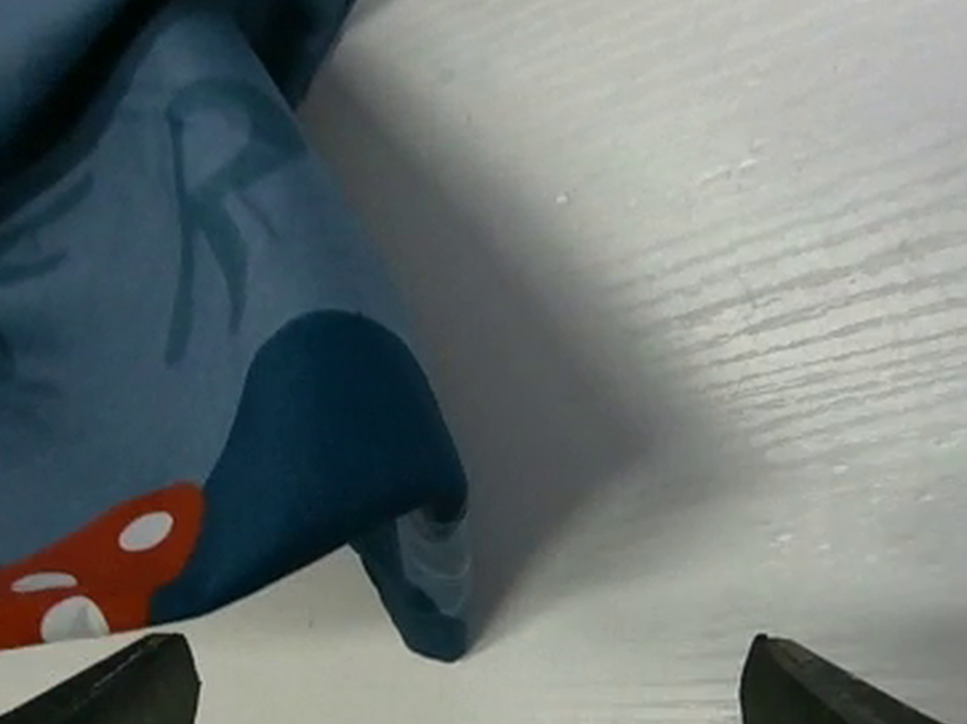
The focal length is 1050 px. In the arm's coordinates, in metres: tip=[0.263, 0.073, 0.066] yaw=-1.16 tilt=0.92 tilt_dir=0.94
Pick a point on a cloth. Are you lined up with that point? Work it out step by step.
Cloth: at (11, 336)
Where the gripper would land if it went straight down: (640, 591)
Offset right in the image ≈ -0.142 m
Offset up in the image ≈ 0.052 m
Image right, in the arm's axes = (cos(yaw), sin(yaw)) = (cos(-1.16), sin(-1.16)) = (0.399, -0.917)
Image up, in the arm's axes = (-sin(yaw), cos(yaw)) = (0.917, 0.399)
Move = offset right × image right + offset up × image up = -0.142 × (0.399, -0.917) + 0.052 × (0.917, 0.399) = (-0.009, 0.151) m
New position = tip + move = (0.263, 0.073) + (-0.009, 0.151) = (0.254, 0.224) m
Distance to move = √((-0.009)² + 0.151²) = 0.151 m
Lined up (within 0.02 m)? 0.151 ≥ 0.02, so no
